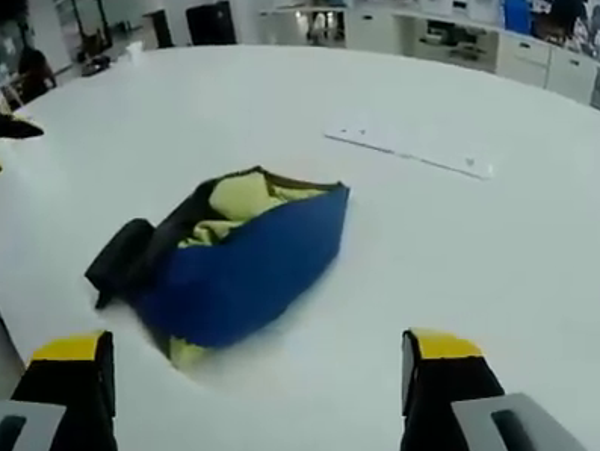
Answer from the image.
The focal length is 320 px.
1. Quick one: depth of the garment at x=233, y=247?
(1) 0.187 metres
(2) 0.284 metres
2
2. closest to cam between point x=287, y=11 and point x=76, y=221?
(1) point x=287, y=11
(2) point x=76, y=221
2
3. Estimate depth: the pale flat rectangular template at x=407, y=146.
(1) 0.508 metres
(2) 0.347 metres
1
